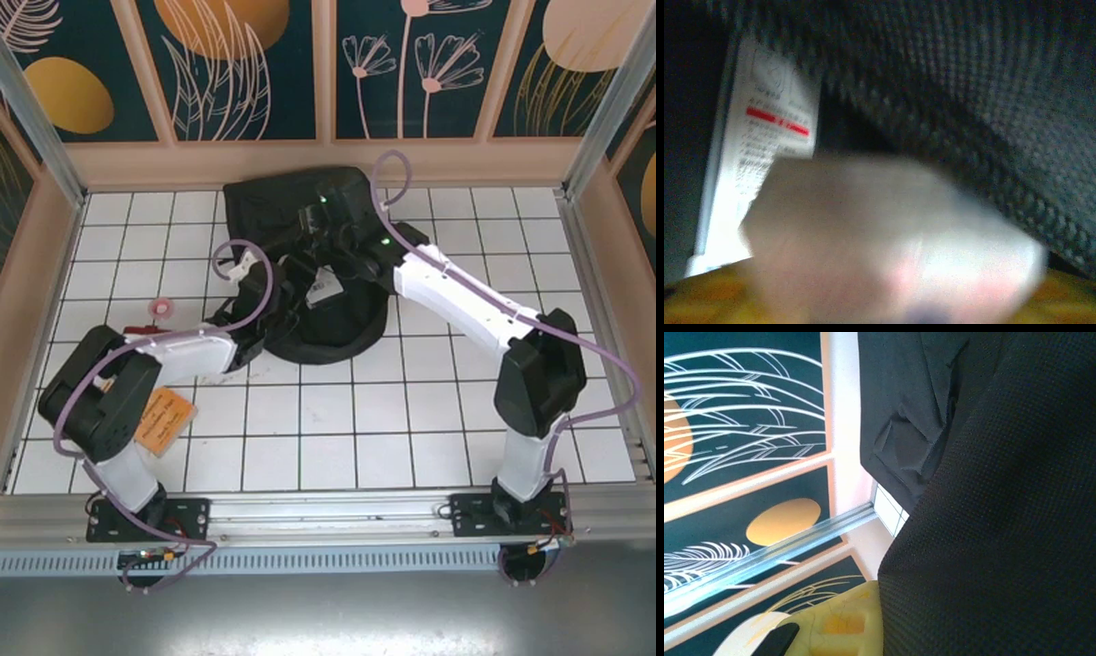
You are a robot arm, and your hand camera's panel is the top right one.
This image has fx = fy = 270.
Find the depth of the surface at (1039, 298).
Estimated at 64 millimetres.
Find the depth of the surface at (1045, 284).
Estimated at 71 millimetres.
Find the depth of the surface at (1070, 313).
Estimated at 59 millimetres.
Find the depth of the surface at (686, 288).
Estimated at 65 millimetres.
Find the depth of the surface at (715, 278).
Estimated at 71 millimetres.
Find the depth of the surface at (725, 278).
Estimated at 71 millimetres.
